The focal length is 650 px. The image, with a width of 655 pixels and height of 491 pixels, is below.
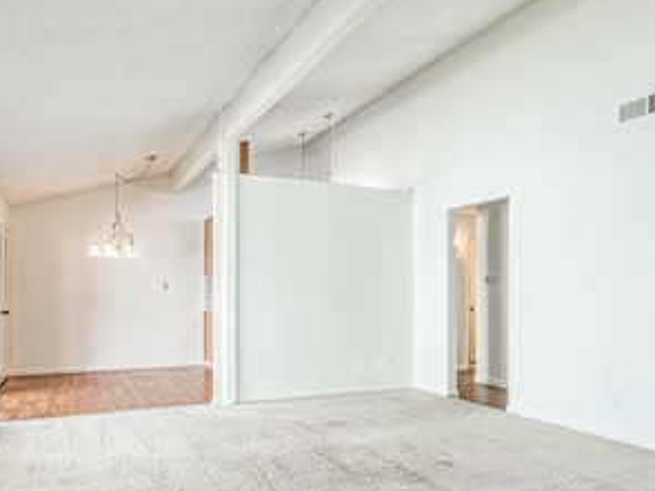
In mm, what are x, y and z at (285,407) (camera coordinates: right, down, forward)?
(-379, 1535, 6051)

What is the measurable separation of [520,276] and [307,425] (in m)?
2.28

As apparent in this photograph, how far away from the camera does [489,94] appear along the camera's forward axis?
6169mm

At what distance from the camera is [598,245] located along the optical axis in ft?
15.9

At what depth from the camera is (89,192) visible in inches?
391

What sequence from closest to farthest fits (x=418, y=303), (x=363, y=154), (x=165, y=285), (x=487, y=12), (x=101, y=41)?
(x=101, y=41) < (x=487, y=12) < (x=418, y=303) < (x=363, y=154) < (x=165, y=285)

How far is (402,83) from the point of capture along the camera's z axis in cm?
774

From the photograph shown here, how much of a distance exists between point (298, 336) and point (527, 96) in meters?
3.21

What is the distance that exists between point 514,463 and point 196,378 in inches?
213

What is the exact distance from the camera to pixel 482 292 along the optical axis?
7567mm

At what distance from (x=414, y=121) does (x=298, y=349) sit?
2942 mm

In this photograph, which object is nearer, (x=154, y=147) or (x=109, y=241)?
(x=154, y=147)

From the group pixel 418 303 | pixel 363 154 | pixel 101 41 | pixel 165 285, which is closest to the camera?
pixel 101 41

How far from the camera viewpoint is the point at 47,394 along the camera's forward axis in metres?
7.40

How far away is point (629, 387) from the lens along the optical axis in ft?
14.7

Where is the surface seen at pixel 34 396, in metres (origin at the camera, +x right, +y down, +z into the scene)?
(-3.16, 1.66, 7.25)

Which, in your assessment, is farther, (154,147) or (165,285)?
(165,285)

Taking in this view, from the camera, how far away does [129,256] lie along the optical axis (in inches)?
390

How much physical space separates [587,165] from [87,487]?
4.14 meters

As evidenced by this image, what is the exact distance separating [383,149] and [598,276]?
12.6 ft

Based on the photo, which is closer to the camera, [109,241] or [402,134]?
[402,134]

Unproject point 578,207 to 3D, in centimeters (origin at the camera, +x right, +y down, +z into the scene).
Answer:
(202, -30, 504)

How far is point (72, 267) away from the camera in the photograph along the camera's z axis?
9.70m
